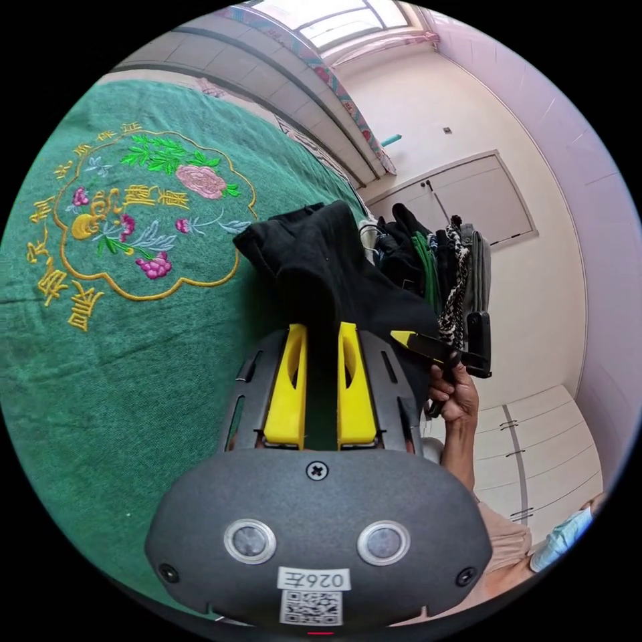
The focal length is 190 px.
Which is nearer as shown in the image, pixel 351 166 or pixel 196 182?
pixel 196 182

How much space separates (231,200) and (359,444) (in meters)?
0.296

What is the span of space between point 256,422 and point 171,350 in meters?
0.122

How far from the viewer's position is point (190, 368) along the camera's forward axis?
139 millimetres

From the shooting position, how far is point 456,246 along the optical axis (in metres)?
0.419

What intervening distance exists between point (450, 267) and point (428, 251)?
83mm

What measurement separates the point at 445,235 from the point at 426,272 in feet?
0.457

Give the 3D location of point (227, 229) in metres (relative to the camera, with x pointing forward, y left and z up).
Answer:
(0.200, 0.119, 0.121)

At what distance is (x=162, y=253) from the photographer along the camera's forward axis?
0.133 metres

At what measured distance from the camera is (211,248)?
178 millimetres

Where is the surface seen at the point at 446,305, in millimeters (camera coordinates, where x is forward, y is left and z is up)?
(450, -338, 57)

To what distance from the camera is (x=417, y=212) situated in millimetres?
1923

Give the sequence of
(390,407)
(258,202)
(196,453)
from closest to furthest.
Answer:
(390,407) < (196,453) < (258,202)

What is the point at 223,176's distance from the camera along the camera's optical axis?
203mm

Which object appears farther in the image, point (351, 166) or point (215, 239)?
point (351, 166)

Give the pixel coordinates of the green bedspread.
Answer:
(133, 348)

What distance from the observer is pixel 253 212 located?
9.32 inches

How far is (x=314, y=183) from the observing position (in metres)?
0.440

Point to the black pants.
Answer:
[314,254]
